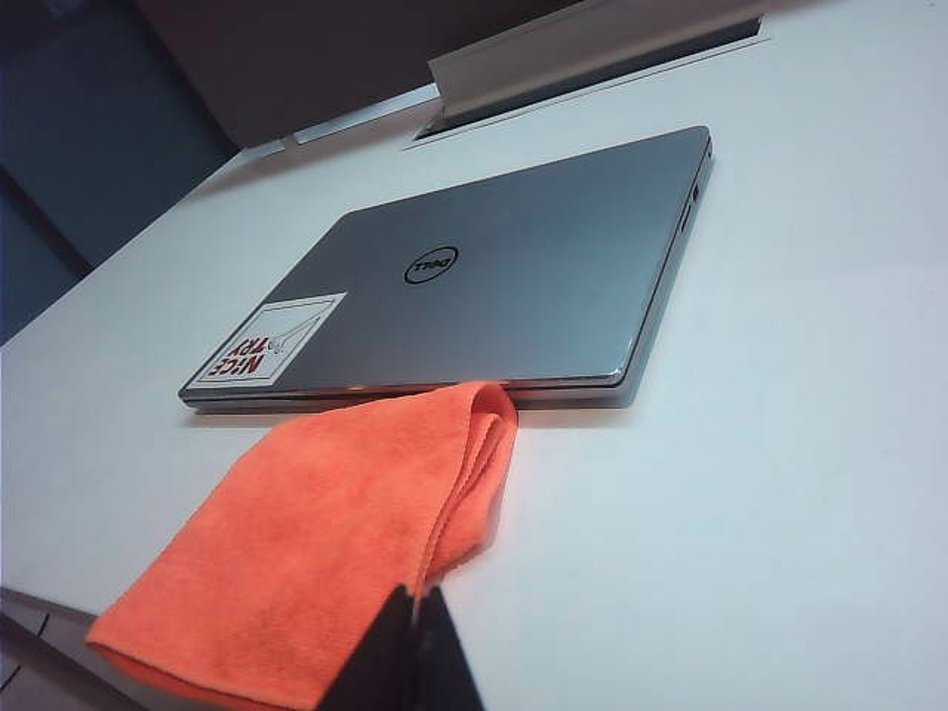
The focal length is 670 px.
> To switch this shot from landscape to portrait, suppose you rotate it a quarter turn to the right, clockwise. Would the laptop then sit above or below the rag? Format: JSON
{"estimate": "below"}
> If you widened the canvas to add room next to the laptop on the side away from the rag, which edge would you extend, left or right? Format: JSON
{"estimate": "right"}
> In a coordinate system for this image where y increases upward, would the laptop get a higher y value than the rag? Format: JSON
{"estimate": "yes"}
